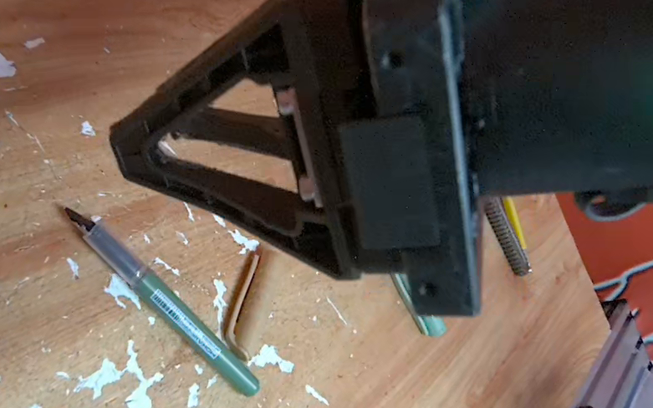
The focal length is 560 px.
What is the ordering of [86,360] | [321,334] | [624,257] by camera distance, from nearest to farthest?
[86,360] → [321,334] → [624,257]

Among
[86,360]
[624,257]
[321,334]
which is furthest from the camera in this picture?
[624,257]

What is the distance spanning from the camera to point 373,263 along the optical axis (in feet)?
0.424

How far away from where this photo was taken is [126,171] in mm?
166

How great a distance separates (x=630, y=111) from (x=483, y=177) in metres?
0.030

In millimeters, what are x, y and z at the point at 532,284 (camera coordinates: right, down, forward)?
(183, 70, 551)

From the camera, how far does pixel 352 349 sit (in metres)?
0.347

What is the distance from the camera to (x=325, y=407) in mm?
317

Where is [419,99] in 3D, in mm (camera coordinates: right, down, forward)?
(15, -17, 104)

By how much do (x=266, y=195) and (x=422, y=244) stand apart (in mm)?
51

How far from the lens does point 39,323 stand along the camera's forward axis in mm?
213

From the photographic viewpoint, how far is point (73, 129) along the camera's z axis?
0.248m

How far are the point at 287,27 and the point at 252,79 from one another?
0.018m

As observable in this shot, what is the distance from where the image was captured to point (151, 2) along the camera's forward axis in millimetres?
307

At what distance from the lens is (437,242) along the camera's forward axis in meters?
0.116

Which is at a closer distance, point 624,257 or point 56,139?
point 56,139

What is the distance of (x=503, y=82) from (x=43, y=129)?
0.199 metres

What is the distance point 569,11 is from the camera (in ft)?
0.388

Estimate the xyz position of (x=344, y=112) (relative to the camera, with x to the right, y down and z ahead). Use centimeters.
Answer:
(0.3, -1.8, 12.0)

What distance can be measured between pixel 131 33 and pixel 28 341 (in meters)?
0.159

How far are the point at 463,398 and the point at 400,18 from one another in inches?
14.45

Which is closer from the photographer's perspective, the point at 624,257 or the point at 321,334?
the point at 321,334
